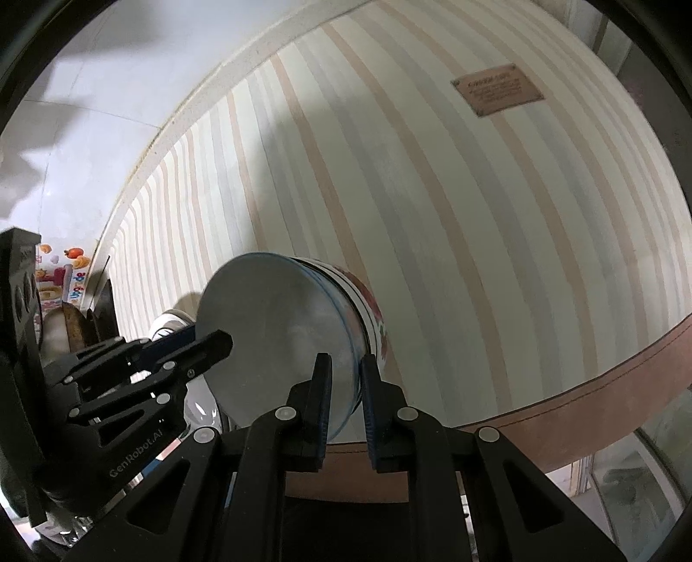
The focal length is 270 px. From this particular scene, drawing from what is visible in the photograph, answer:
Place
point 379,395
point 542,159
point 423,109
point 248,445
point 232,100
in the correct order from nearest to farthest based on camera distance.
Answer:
point 248,445, point 379,395, point 542,159, point 423,109, point 232,100

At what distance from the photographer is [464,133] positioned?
16.0 cm

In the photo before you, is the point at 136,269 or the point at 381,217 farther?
the point at 136,269

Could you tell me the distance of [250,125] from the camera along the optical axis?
0.24 meters

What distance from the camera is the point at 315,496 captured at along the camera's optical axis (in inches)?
9.26

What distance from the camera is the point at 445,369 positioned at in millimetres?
177

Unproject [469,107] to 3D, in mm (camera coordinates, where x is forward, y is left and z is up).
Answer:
(155, -97, 146)

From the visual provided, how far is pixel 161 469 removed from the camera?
47 millimetres

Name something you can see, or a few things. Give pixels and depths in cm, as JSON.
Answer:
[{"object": "small brown label", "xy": [497, 93], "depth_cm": 14.3}, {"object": "pale blue-grey bowl", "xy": [268, 328], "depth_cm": 15.9}]

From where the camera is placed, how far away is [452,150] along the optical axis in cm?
16.6

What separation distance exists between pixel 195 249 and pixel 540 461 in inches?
16.54

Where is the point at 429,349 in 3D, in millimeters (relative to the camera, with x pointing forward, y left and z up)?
(182, -59, -39)

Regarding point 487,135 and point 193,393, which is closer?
point 487,135

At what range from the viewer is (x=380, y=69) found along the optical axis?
0.18 meters

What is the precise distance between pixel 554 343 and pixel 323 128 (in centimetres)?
25.6

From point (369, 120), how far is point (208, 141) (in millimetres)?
227

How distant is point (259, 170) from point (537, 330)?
11.05 inches

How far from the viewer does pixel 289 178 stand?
0.739 ft
